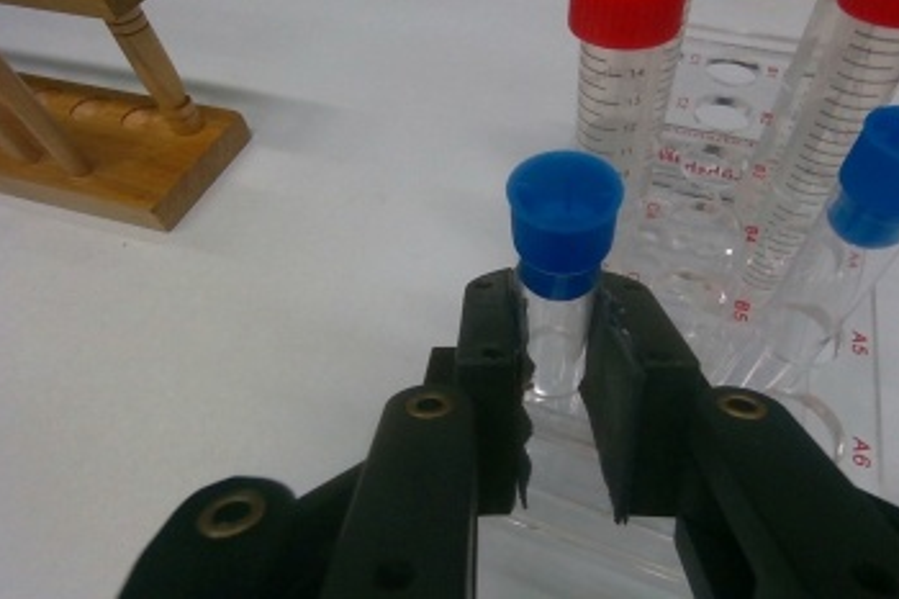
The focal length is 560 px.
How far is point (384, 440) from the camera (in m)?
0.07
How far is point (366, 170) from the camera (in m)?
0.26
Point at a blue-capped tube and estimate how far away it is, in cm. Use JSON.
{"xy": [563, 186], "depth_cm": 7.3}
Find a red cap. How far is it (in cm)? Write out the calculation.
Location: (625, 14)
Edges: (571, 15), (681, 15)
Span in pixels = 681 - 571 = 110 px
Actual span ≈ 1.9 cm
Depth = focal length · actual span / span in pixels = 560 · 1.9 / 110 = 9.7 cm
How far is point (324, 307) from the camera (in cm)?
21.2
